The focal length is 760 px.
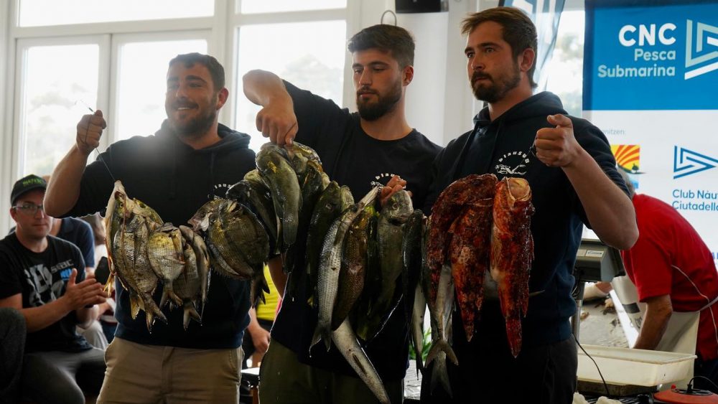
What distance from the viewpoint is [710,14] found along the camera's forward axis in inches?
198

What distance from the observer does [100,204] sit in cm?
291

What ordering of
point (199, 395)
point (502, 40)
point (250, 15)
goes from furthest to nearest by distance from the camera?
point (250, 15) → point (199, 395) → point (502, 40)

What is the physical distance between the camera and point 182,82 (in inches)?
116

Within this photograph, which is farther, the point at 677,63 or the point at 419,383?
the point at 677,63

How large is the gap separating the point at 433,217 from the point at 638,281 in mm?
2161

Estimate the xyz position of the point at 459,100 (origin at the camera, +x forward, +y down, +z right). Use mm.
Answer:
(5820, -779, 765)

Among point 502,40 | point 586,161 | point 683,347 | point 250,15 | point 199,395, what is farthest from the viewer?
point 250,15

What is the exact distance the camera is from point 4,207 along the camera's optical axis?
8055 mm

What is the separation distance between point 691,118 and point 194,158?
3.57 metres

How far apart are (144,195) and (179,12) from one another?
487 cm

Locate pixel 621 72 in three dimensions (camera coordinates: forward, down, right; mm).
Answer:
(5242, -894, 1805)

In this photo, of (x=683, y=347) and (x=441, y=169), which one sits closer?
(x=441, y=169)

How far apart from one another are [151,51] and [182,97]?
4.85 metres

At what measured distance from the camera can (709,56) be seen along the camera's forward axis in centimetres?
503

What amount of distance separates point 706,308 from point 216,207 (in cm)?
278

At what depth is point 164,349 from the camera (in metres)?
2.86

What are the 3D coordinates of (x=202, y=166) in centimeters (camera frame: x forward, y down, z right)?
(289, -13, -59)

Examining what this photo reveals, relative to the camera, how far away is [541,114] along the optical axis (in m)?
2.23

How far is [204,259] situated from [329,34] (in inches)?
199

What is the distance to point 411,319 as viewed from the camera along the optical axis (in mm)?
1957

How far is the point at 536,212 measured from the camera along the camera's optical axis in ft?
6.83

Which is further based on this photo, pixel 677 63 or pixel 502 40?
pixel 677 63
